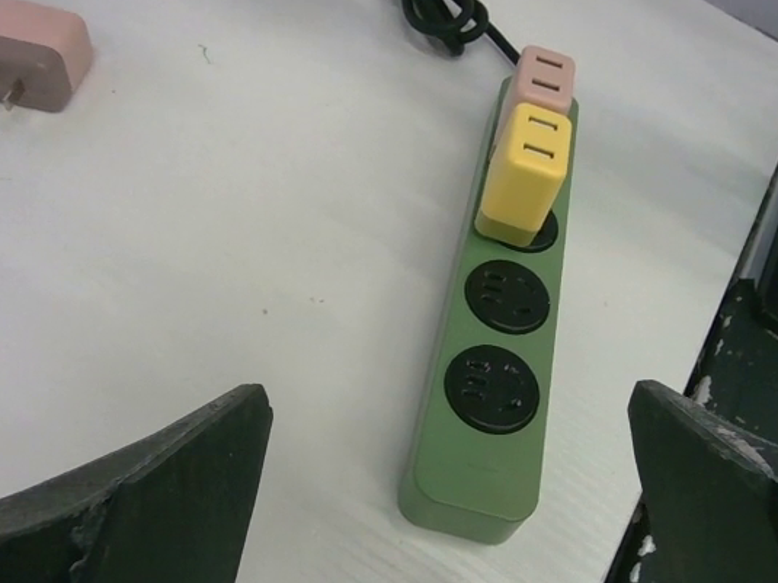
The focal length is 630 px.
Would a 1.5 centimetres slot accommodate the yellow plug seen at (527, 173) widthwise? No.
Can u tell how long the yellow plug seen at (527, 173) is
Answer in centimetres. Best guess, 5.7 centimetres.
Which lies at the greater depth: the pink USB plug seen at (22, 53) or the green power strip? It's the pink USB plug.
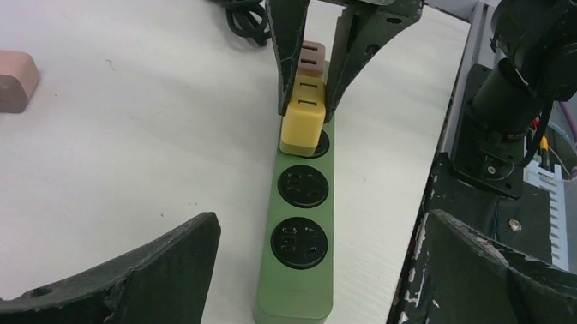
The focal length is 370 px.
Which lies at the greater depth: the yellow plug seen at (302, 122) or the green power strip seen at (295, 295)? It's the yellow plug.
